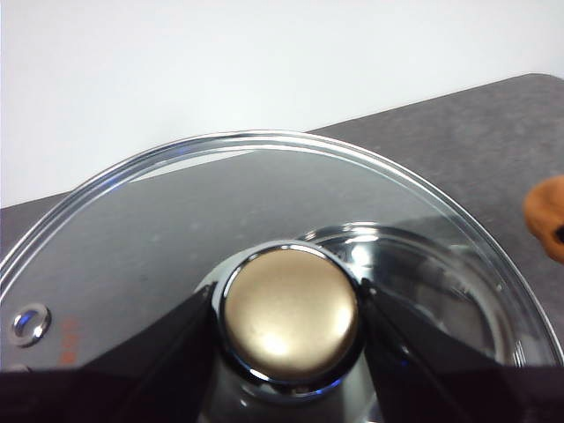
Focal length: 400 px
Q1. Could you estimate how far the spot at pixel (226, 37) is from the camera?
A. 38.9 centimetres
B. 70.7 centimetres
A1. B.

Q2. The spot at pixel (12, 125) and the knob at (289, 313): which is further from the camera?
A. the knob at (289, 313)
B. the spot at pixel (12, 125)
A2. B.

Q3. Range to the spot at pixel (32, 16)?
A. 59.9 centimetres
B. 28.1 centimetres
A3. A.

